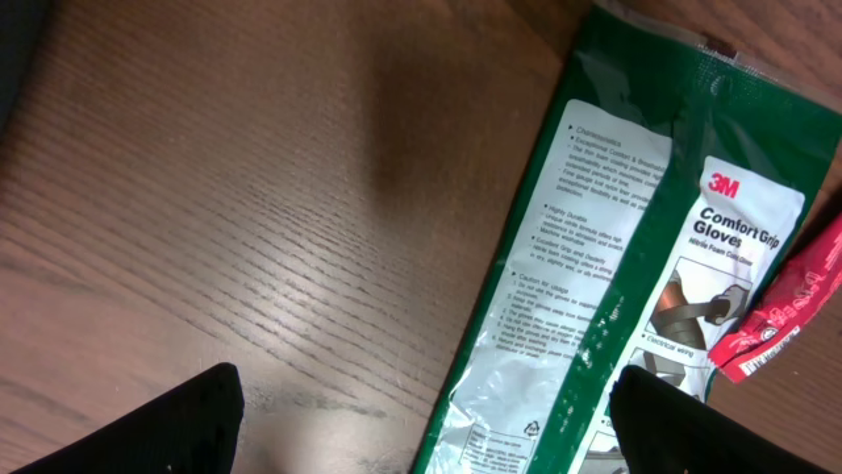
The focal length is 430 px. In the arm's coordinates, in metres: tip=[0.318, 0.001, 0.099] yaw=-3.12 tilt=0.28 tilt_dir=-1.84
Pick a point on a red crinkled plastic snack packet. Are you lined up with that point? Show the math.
Red crinkled plastic snack packet: at (803, 289)
Spot straight below the gripper: (403, 265)
Gap right in the image: about 0.190 m
Gap up in the image: about -0.010 m
Image right, in the arm's axes = (cos(yaw), sin(yaw)) = (cos(-3.12), sin(-3.12)) = (-1.000, -0.022)
Image up, in the arm's axes = (-sin(yaw), cos(yaw)) = (0.022, -1.000)
Move = gap right * image right + gap up * image up = 0.190 * (-1.000, -0.022) + (-0.010) * (0.022, -1.000) = (-0.190, 0.006) m
Goal = tip + move = (0.318, 0.001) + (-0.190, 0.006) = (0.128, 0.007) m
Length of the move = sqrt((-0.190)^2 + 0.006^2) = 0.190 m
Lined up (within 0.02 m)? 0.190 >= 0.02, so no
